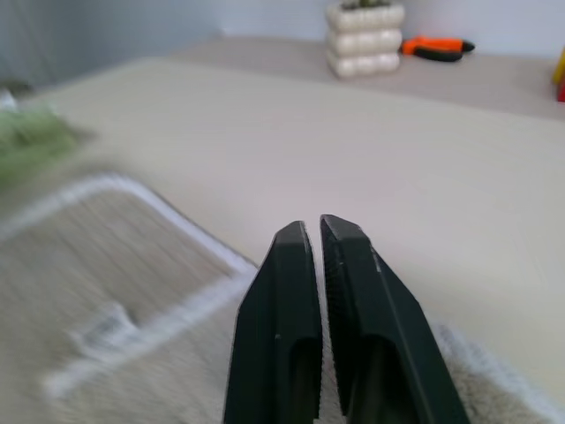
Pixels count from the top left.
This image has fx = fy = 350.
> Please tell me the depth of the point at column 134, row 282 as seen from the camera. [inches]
7.9
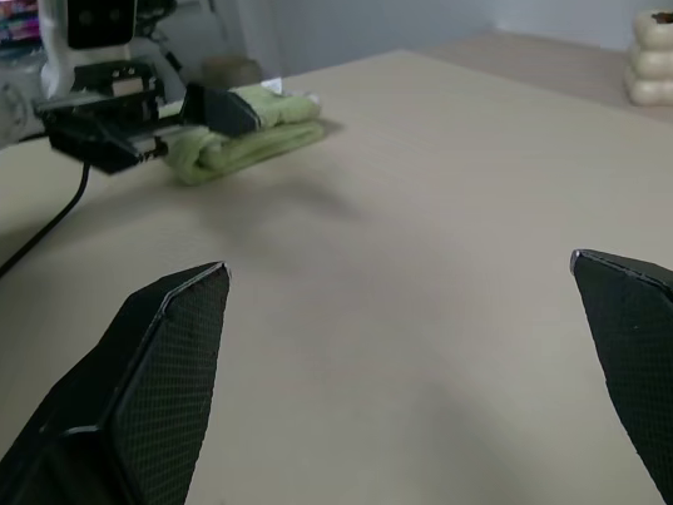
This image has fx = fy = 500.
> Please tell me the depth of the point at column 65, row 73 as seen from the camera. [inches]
12.3
